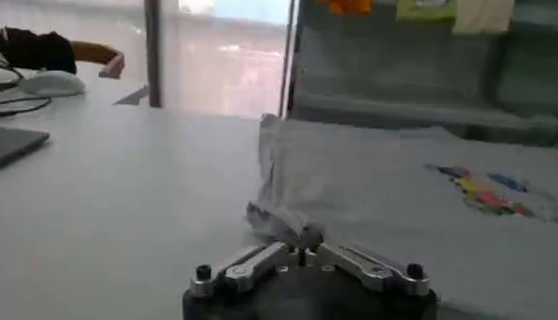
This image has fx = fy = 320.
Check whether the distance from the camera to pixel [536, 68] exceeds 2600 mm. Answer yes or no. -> no
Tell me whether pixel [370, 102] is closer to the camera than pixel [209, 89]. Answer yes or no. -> yes
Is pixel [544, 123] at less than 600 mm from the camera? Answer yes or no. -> no
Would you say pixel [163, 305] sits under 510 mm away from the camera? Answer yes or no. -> yes
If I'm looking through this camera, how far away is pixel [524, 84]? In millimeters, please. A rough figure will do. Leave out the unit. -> 1260
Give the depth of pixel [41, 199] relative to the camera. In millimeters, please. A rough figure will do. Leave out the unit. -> 300
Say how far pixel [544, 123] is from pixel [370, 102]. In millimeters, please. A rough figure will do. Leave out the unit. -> 640
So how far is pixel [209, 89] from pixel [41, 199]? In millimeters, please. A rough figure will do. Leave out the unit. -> 1494
